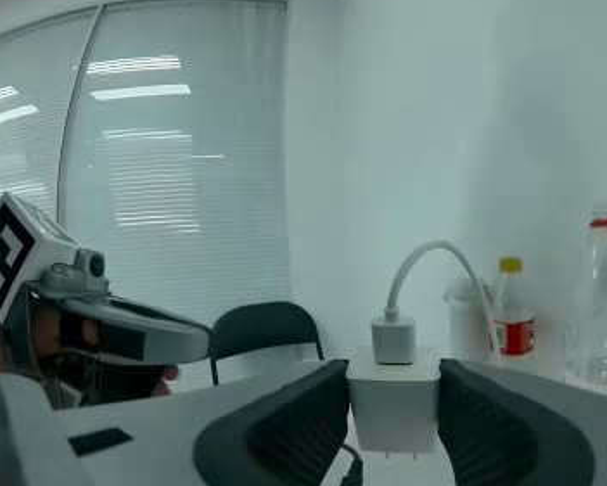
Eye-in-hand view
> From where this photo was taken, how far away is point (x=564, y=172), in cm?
Around 19.0 cm.
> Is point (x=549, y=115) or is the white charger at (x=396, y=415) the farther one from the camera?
Point (x=549, y=115) is the farther one.
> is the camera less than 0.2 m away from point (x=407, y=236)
nope
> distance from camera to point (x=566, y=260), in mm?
It's 196 mm away.
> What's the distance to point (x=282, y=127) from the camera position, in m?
The depth is 1.246 m.
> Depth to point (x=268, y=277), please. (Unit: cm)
Approximately 123.6 cm.
